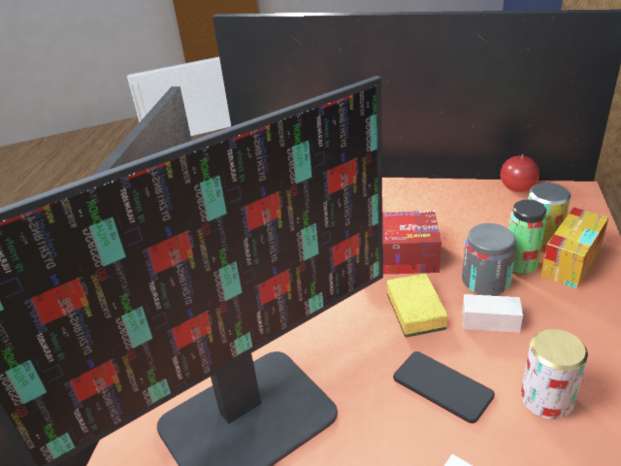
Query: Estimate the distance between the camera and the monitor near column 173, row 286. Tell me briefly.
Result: 0.673 metres from the camera.
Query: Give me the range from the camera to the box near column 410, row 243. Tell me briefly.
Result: About 1.058 metres from the camera.
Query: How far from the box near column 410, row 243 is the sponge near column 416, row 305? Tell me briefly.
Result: Looks like 0.126 metres.
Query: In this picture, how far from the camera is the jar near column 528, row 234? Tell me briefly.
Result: The depth is 1.015 metres.
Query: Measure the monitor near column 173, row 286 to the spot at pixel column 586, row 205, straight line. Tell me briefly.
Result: That's roughly 0.930 metres.
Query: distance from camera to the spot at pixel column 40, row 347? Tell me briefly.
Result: About 0.609 metres.
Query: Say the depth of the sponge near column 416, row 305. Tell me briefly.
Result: 0.982 metres from the camera.
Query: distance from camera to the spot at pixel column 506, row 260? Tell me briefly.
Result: 0.985 metres, roughly.
